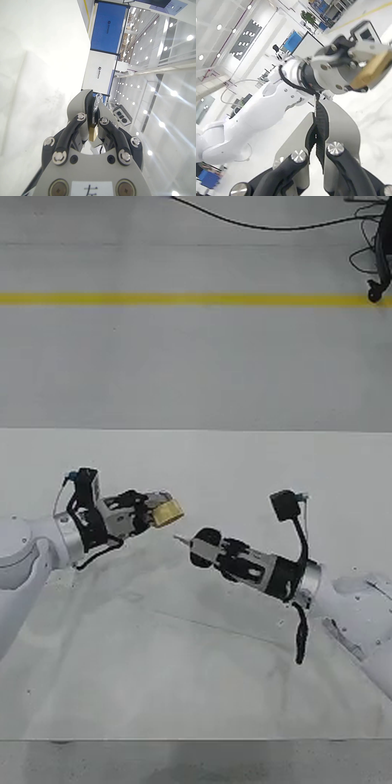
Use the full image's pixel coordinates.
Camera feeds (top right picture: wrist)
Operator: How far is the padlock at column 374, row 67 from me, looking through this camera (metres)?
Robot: That's 0.155 metres.
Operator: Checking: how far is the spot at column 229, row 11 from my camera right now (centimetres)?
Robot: 530.3 centimetres or so.
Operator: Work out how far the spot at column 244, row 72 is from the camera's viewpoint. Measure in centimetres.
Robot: Approximately 636.5 centimetres.
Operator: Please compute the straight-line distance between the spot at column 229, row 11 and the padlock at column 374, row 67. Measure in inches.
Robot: Roughly 243.8 inches.
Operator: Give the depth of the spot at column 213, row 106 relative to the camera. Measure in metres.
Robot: Somewhere near 6.075 metres.
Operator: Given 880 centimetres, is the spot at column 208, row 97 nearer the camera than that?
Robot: yes
